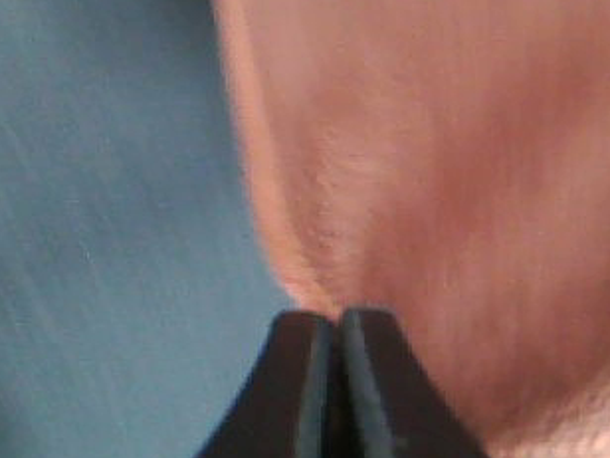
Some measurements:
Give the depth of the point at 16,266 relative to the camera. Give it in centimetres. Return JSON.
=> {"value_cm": 23.4}
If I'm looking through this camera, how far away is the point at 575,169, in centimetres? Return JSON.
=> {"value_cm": 21.2}
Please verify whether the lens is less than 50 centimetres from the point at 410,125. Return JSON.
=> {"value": true}
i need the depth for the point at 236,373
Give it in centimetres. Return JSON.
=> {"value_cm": 24.7}
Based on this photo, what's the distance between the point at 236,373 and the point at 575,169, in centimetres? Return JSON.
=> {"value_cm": 9.6}
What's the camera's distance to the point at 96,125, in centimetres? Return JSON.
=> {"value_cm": 21.8}
